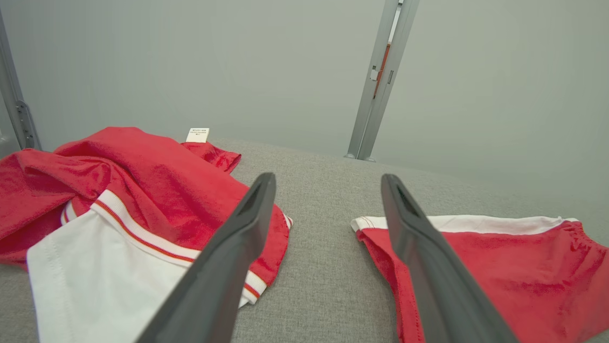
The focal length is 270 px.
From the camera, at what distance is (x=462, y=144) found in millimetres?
773

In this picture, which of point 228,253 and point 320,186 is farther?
point 320,186

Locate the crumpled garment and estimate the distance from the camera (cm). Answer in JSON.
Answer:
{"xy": [137, 181], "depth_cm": 24.7}

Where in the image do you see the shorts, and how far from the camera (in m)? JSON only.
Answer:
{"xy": [514, 274], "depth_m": 0.243}

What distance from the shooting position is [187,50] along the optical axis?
694mm

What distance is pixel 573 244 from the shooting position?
0.899 feet

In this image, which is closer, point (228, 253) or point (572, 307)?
point (228, 253)

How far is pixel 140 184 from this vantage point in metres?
0.244

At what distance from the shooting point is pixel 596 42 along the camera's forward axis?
0.611m

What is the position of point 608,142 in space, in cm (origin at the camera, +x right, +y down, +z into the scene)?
(95.8, -9.1, 73.6)

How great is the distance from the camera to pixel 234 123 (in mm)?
783

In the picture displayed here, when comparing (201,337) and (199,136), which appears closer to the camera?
(201,337)

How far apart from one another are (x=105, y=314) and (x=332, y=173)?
1.014 feet

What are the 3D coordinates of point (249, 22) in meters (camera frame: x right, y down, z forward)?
(-0.137, -0.370, 0.654)

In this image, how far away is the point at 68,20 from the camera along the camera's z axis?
0.672 metres

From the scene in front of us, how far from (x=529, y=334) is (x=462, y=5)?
0.701m

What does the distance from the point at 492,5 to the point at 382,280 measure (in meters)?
0.727

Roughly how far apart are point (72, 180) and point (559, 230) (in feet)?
1.704

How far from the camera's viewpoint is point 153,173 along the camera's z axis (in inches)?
9.66
